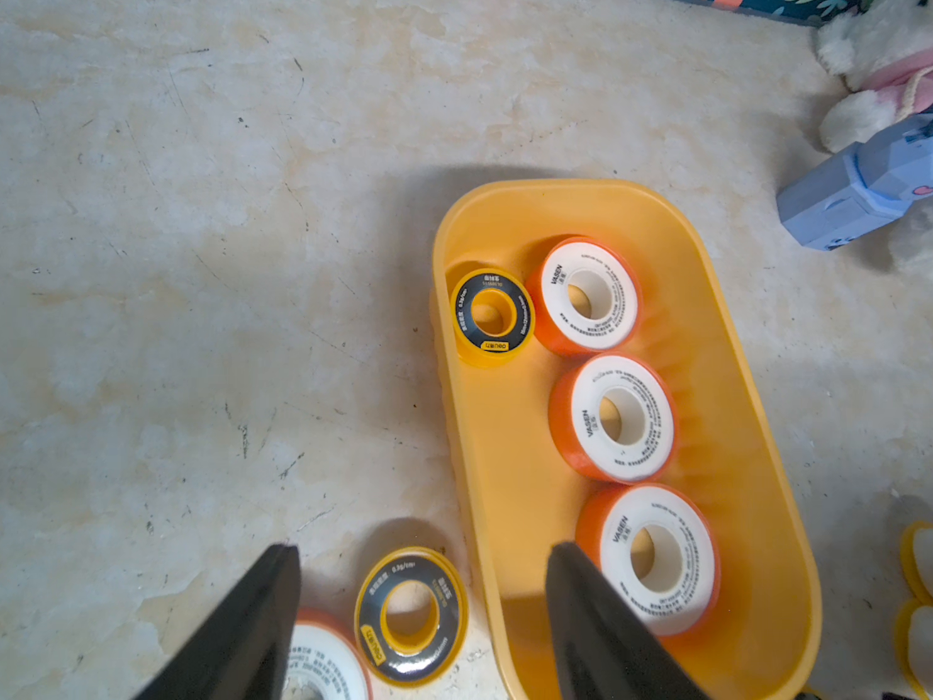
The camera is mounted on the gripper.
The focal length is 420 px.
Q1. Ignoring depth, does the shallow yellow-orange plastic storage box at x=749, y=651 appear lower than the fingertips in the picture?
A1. yes

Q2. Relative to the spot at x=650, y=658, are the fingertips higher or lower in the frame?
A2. higher

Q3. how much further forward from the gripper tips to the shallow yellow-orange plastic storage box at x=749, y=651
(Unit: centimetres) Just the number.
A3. 4.6

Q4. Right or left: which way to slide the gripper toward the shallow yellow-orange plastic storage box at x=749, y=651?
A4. right

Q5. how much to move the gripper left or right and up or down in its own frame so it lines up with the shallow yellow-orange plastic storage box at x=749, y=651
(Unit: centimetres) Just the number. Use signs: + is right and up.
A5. 14.5, -12.5

